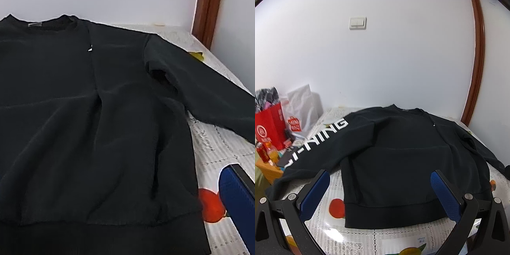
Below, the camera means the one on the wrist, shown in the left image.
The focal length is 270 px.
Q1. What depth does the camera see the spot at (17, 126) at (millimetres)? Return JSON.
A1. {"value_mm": 369}

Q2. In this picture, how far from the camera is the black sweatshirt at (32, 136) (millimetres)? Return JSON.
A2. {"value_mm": 359}

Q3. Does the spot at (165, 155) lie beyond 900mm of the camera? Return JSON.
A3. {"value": false}

